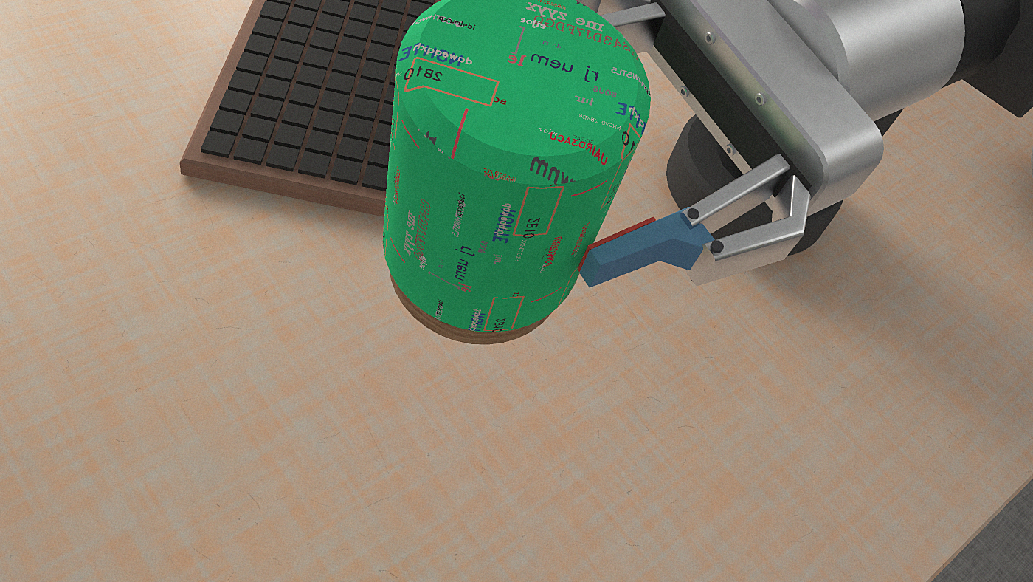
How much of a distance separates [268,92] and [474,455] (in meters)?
0.27

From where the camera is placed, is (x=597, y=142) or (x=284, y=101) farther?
(x=284, y=101)

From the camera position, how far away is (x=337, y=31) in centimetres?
63.2

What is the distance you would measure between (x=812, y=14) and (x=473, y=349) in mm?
251

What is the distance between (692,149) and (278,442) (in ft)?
1.06

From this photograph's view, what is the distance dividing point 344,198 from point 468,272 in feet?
0.82

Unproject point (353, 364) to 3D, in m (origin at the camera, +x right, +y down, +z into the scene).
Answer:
(-0.087, 0.039, 0.497)

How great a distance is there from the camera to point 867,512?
0.51 metres

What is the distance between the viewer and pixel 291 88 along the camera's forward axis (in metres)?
0.59

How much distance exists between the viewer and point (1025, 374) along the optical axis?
1.964 ft

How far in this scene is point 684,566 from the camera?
1.531 ft

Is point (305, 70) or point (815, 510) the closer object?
point (815, 510)

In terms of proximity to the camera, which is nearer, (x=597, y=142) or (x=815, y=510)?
(x=597, y=142)

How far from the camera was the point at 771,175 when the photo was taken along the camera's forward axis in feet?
1.15

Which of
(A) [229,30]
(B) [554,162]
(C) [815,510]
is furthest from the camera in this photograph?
(A) [229,30]

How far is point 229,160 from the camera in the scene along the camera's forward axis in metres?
0.55

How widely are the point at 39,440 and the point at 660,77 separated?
48.8cm

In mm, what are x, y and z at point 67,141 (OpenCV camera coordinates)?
(-264, -88, 547)

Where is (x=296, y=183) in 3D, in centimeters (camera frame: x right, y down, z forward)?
(-12.9, -6.3, 54.7)

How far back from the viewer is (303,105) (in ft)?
1.92

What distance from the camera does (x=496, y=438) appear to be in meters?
0.49

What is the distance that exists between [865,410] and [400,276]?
329 millimetres

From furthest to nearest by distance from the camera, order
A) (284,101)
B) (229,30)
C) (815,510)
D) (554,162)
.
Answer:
(229,30), (284,101), (815,510), (554,162)
